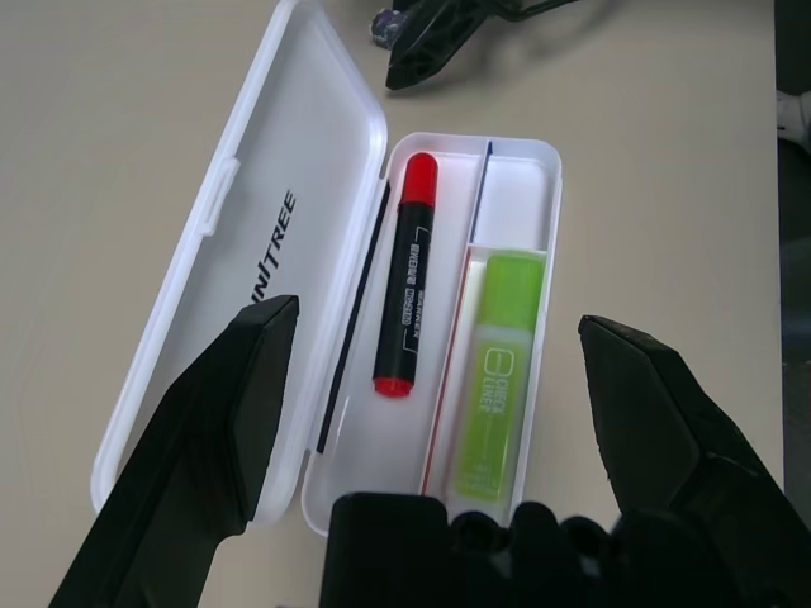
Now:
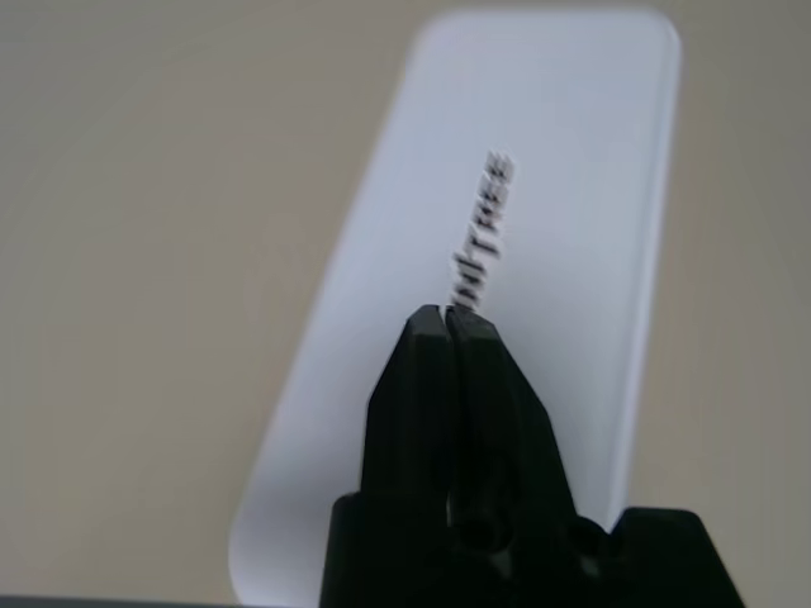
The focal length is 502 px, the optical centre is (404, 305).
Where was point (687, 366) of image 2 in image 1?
[568, 376]
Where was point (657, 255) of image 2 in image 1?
[552, 305]
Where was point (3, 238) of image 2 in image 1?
[64, 290]
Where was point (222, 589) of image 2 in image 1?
[286, 532]
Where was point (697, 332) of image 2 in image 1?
[574, 355]
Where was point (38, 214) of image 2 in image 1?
[92, 270]
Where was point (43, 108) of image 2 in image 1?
[77, 175]
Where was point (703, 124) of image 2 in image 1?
[582, 214]
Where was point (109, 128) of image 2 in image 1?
[143, 197]
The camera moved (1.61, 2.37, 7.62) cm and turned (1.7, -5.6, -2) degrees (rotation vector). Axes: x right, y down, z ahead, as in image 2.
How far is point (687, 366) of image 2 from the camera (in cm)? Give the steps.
In image 1: (568, 376)
Lens distortion: small
With the camera's turn undone = (568, 376) rotated by (-1.7, 5.6, 2) degrees = (622, 401)
Disparity in x = 622 - 687 = -65 px
Pixels from centre = 622 - 404 = 218 px
Depth = (focal length · move right - pixels from centre · move ahead) / disparity = (502 · 1.61 - 218 · 7.62) / (-65) = (808.22 - 1661.16) / (-65) = -852.94 / (-65) = 13.1 cm
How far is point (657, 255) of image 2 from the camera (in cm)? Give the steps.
In image 1: (552, 305)
Lens distortion: small
With the camera's turn undone = (552, 305) rotated by (-1.7, 5.6, 2) degrees = (607, 326)
Disparity in y = 326 - 255 = 71 px
Pixels from centre = 326 - 305 = 21 px
Depth = (focal length · move down - pixels from centre · move ahead) / disparity = (502 · 2.37 - 21 · 7.62) / 71 = (1189.74 - 160.02) / 71 = 1029.72 / 71 = 14.5 cm
